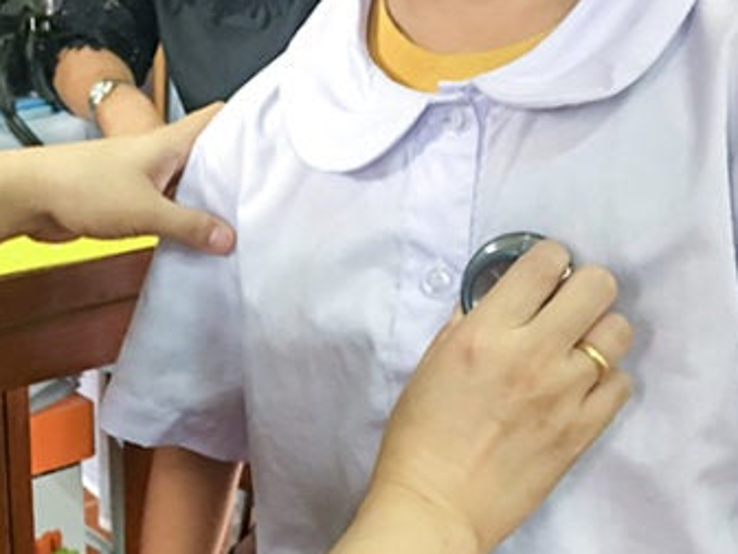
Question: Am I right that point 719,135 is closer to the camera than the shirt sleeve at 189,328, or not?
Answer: yes

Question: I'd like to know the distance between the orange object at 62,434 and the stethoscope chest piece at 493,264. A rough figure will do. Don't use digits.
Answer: eighty-seven centimetres

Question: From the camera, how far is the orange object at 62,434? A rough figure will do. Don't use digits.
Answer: one hundred eighty-seven centimetres

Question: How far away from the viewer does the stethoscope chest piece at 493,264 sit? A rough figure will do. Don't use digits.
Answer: one hundred three centimetres

